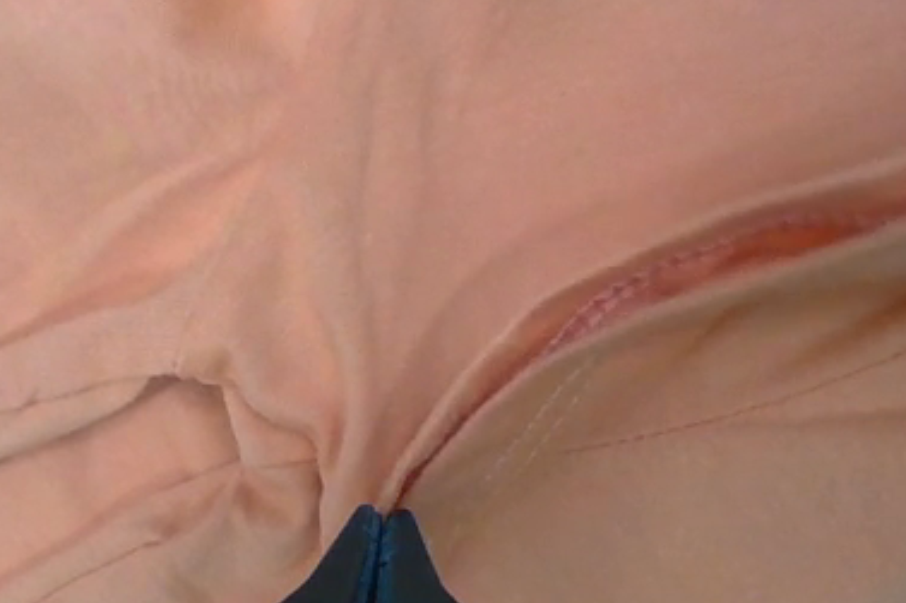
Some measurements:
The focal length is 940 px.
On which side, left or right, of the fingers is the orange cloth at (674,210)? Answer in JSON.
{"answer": "right"}
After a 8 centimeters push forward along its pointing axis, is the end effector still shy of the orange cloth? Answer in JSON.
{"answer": false}
